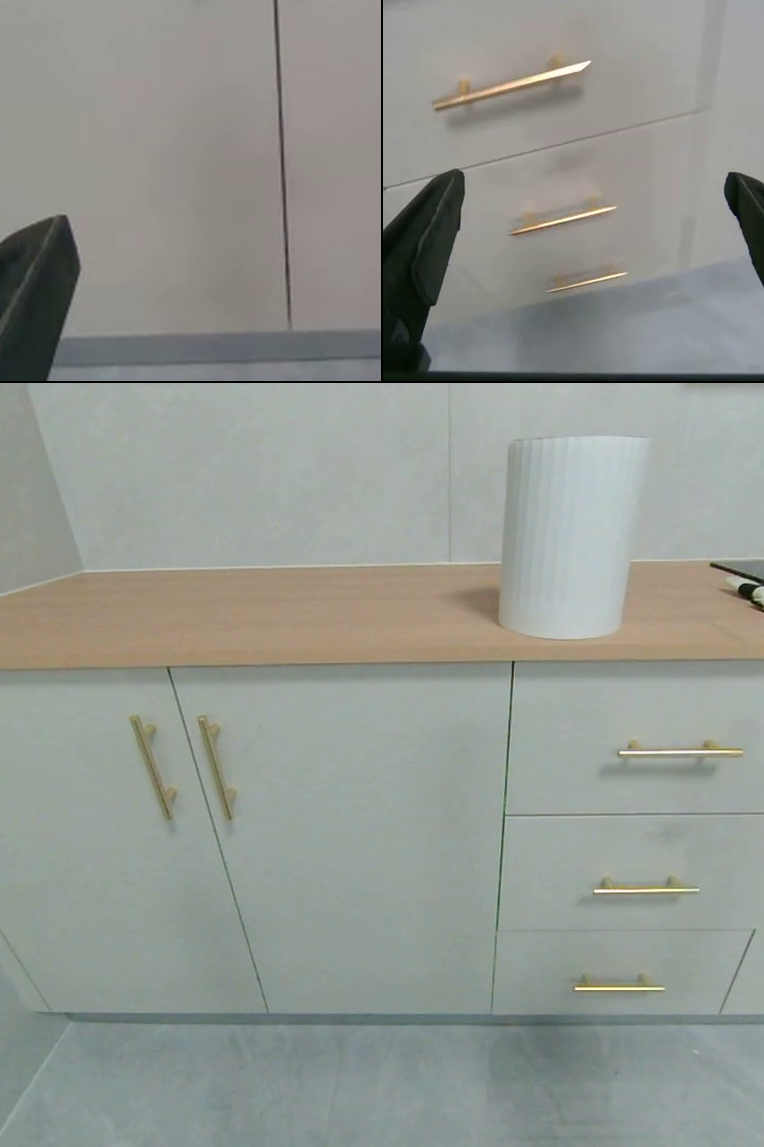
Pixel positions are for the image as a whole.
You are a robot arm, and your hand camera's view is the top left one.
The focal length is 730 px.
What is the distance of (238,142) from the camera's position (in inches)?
28.84

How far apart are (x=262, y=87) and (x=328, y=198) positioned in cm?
14.8

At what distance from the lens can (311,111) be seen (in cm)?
70.1

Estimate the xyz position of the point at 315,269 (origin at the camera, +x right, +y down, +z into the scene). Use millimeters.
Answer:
(147, 92, 822)

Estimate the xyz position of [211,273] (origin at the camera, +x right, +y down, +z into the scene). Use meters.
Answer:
(0.026, 0.098, 0.840)

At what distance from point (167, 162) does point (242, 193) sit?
8.6 centimetres

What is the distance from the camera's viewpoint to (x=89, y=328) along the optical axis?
909 millimetres

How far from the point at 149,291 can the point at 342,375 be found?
305mm

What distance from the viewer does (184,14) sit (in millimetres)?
658

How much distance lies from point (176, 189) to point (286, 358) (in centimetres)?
34.9

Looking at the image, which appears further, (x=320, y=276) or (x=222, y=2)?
(x=320, y=276)

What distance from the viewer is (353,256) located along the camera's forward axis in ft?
2.641

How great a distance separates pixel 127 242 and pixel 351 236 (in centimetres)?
25.2

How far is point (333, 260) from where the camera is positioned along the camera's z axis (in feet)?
2.667

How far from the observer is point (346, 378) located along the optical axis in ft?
3.124

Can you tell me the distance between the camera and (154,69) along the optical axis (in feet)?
2.274

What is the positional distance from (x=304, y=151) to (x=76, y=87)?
9.05 inches

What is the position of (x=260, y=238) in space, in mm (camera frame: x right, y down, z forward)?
(80, 54, 802)

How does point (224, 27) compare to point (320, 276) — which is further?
point (320, 276)

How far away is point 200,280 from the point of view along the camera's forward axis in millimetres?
849
